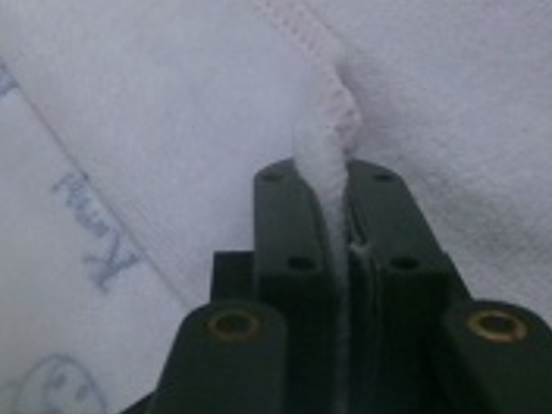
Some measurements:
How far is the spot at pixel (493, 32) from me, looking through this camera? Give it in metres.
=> 0.129 metres
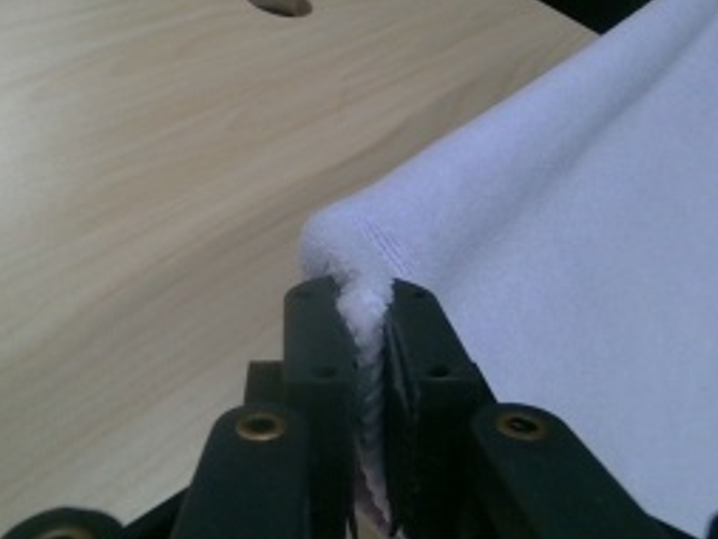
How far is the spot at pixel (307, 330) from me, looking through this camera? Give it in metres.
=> 0.092 metres
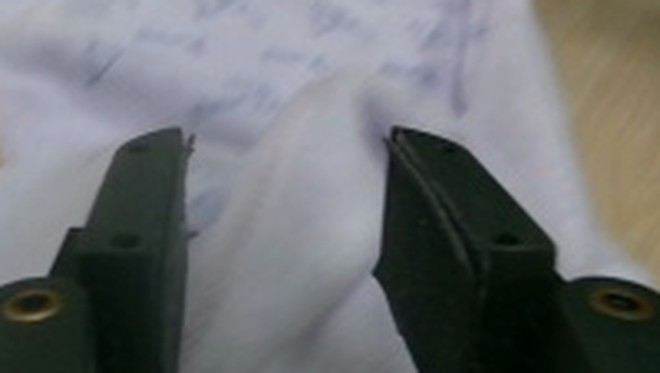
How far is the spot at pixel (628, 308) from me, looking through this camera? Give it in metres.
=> 0.077 metres
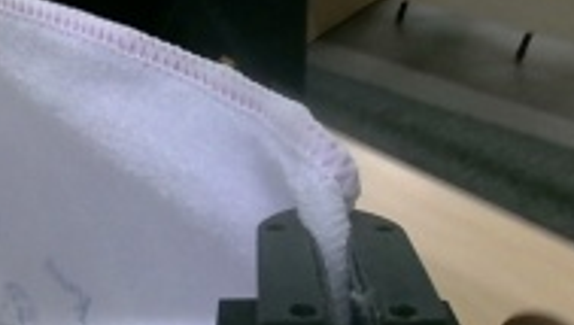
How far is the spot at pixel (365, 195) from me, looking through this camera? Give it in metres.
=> 0.499 metres
